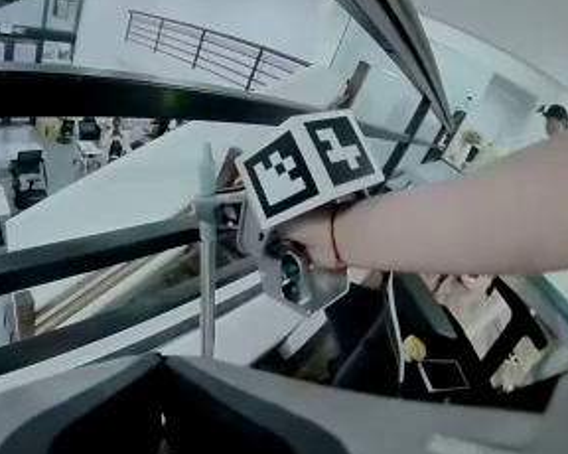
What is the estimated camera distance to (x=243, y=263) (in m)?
0.683

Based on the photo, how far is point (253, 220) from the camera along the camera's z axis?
0.266m

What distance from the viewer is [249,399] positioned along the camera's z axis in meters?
0.079

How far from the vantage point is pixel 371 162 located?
263mm

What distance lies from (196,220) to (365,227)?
23.5 cm

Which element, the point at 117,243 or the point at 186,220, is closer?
the point at 117,243

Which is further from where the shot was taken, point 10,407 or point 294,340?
point 294,340

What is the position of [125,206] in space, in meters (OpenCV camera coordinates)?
(-1.113, -0.146, 1.927)

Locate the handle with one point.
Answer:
[208,285]

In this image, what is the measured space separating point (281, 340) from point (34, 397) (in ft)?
3.400

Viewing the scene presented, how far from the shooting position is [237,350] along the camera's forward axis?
33.69 inches

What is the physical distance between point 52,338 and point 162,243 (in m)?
0.216

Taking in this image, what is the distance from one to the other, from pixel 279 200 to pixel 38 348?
0.368m

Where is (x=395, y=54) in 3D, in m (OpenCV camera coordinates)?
(0.241, -0.327, 0.577)

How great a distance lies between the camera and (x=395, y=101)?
4.352m

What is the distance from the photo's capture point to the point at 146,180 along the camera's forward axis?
211.9cm

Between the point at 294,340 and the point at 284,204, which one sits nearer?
the point at 284,204

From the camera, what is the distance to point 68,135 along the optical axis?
4.667 m
